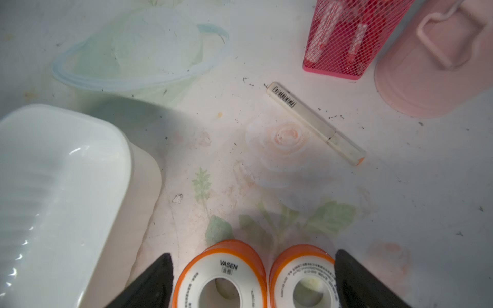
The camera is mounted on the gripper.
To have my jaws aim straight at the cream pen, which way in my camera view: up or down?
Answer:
Up
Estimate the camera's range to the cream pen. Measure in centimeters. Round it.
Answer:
20cm
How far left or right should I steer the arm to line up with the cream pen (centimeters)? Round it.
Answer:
Right: 7cm
